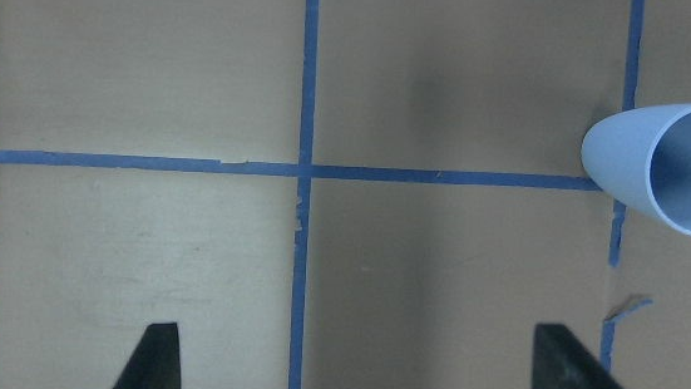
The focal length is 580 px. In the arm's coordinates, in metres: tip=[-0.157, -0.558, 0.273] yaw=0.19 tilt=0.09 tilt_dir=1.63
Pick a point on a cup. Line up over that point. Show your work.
Cup: at (645, 152)
Spot straight below the gripper: (322, 196)
Gap right in the picture: about 0.183 m
Gap up in the picture: about 0.035 m
Picture right, in the arm's axes = (cos(yaw), sin(yaw)) = (cos(0.19), sin(0.19)) = (0.982, 0.189)
Picture up, in the arm's axes = (-sin(yaw), cos(yaw)) = (-0.189, 0.982)
Move = gap right * picture right + gap up * picture up = 0.183 * (0.982, 0.189) + 0.035 * (-0.189, 0.982) = (0.173, 0.069) m
Goal = tip + move = (-0.157, -0.558) + (0.173, 0.069) = (0.016, -0.489) m
Distance to move = sqrt(0.173^2 + 0.069^2) = 0.186 m
Lined up before moving (within 0.02 m)? 0.186 >= 0.02, so no
